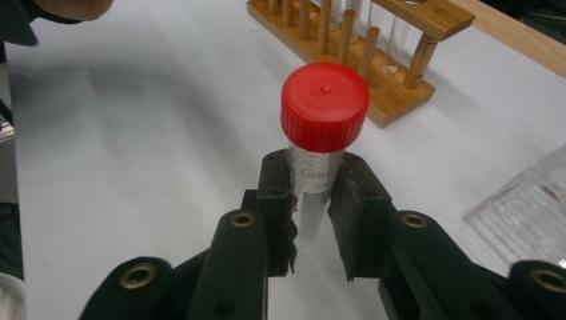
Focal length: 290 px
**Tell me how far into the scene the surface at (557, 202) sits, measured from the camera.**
roughly 15.1 centimeters

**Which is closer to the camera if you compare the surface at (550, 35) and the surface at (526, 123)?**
the surface at (526, 123)

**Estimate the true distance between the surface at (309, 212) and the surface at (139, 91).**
roughly 26.3 centimeters

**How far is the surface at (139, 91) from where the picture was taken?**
roughly 29.4 centimeters

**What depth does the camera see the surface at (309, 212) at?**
roughly 10.0 centimeters

